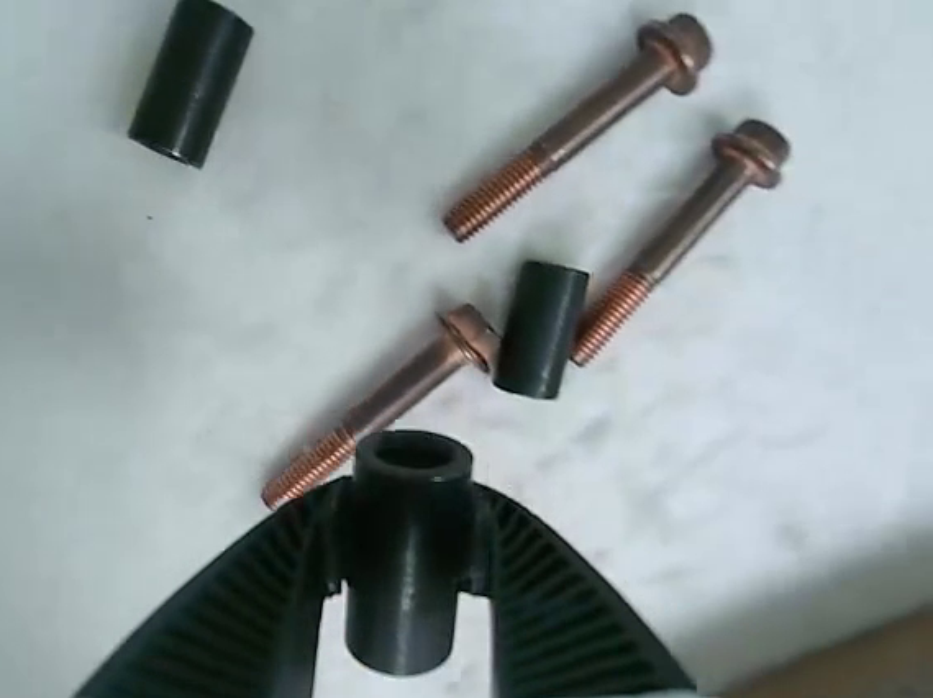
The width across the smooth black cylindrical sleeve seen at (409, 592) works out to 2.1 centimetres.
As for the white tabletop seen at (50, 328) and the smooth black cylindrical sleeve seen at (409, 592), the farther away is the white tabletop.
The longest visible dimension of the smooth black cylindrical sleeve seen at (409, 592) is 4.2 centimetres.
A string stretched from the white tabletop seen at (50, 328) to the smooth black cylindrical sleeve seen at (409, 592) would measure 11.9 centimetres.
